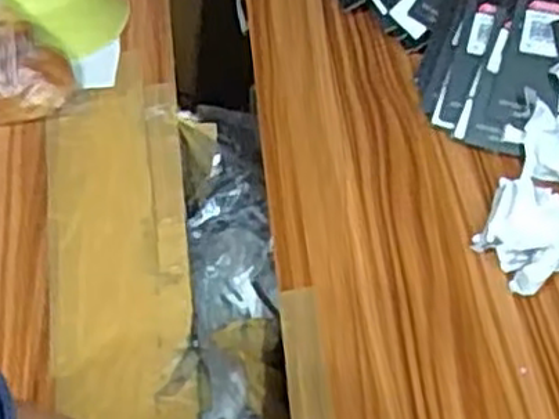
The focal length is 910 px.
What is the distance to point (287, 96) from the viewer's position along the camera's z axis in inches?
31.77

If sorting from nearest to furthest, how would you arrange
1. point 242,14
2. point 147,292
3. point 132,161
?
point 147,292 → point 132,161 → point 242,14

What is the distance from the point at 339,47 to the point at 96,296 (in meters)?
0.31

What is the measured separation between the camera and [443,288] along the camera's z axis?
0.62 metres

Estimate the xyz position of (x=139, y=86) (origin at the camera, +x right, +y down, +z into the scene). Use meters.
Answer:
(-0.120, -0.106, 0.787)

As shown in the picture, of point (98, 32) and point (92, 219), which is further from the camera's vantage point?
point (98, 32)

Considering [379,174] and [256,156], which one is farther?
[256,156]

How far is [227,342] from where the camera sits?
66.4cm

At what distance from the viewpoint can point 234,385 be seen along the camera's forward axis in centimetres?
69.0

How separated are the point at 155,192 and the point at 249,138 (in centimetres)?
12.1

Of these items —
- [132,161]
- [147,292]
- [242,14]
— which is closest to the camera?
[147,292]

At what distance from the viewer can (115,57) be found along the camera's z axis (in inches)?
31.50

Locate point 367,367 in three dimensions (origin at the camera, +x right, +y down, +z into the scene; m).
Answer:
(0.058, 0.104, 0.600)

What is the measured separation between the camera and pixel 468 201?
0.67m

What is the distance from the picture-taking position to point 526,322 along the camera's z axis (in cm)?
61.0

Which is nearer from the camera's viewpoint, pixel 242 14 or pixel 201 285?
pixel 201 285

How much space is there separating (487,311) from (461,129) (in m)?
0.16

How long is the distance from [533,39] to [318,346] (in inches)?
11.42

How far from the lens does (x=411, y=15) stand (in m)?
0.78

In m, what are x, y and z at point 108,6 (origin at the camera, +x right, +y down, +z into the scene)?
(-0.151, -0.181, 0.814)

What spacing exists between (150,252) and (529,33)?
1.090 feet

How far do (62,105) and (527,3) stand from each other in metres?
0.39

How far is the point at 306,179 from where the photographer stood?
728 millimetres
